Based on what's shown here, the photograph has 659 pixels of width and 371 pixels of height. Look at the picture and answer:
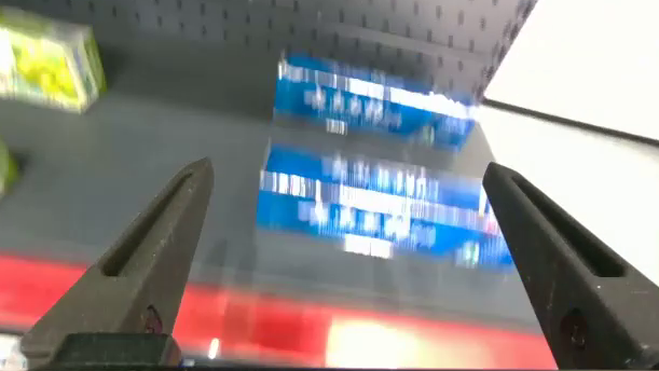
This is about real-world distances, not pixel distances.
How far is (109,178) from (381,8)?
30.1cm

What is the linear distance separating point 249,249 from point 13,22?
240 millimetres

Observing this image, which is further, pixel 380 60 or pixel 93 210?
pixel 380 60

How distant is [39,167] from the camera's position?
0.232 m

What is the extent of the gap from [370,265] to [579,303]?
0.160m

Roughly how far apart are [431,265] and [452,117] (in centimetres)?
15.0

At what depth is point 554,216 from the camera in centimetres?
9.5

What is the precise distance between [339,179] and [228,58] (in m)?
0.231

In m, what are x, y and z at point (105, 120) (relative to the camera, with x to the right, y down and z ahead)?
(-0.183, -0.053, 0.278)

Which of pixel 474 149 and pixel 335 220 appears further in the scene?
pixel 474 149

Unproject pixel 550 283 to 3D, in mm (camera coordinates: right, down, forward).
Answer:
(55, 24, 87)

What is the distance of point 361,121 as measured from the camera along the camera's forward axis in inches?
12.91

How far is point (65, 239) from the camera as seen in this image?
0.655 ft

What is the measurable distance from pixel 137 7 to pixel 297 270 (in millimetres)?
350

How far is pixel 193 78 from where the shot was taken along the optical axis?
337mm

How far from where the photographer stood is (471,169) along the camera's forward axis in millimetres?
330

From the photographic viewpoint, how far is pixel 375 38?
1.266ft

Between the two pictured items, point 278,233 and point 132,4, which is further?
point 132,4

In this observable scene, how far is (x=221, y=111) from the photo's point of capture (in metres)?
0.313

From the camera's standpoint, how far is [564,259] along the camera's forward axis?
0.268 feet

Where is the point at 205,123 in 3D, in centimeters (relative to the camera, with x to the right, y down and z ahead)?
(-10.8, -5.3, 29.8)
